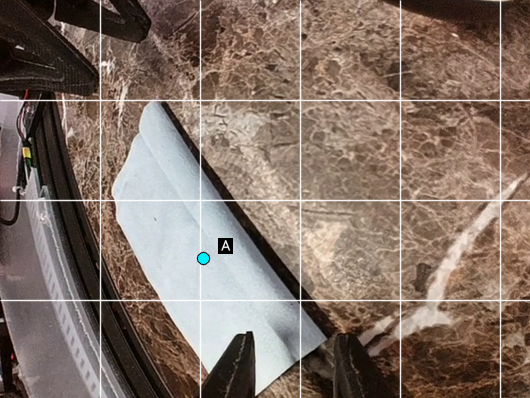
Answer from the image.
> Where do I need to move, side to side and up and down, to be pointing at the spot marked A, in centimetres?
left 3.8, then up 0.4
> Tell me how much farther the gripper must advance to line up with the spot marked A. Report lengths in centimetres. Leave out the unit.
4.0
